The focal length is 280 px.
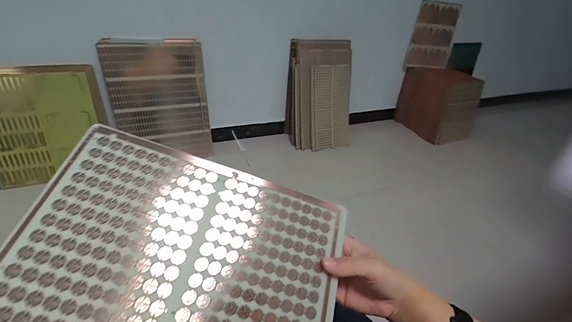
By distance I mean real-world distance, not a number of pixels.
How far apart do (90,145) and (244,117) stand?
8.726ft

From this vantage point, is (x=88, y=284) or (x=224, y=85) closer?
(x=88, y=284)

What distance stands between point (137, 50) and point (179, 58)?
0.589 feet

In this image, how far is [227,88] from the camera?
2.752m

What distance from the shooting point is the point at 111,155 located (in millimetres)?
287

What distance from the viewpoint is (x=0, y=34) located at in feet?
4.465

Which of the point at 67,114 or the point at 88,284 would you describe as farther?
the point at 67,114

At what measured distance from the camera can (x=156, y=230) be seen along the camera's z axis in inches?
10.56

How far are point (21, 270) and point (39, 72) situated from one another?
1275 mm

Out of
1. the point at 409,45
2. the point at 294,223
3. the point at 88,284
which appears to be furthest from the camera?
the point at 409,45

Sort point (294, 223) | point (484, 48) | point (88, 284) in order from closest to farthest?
point (88, 284)
point (294, 223)
point (484, 48)

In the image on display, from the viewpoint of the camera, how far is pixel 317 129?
1.661m

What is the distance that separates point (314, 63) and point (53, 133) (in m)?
1.281

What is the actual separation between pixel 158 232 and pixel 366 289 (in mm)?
236

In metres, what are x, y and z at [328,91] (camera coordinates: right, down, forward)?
(0.244, -0.402, 1.599)

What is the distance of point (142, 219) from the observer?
0.269m

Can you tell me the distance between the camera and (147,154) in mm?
296

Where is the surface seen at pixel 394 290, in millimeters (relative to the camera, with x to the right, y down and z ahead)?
(118, 140, 298)

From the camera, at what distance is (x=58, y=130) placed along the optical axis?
3.969 feet

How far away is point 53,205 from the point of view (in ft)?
0.829

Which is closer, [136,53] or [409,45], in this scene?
[136,53]

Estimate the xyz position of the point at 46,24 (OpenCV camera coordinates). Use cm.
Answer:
(-134.9, -76.9, 154.9)

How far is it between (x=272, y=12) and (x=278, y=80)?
58.7cm
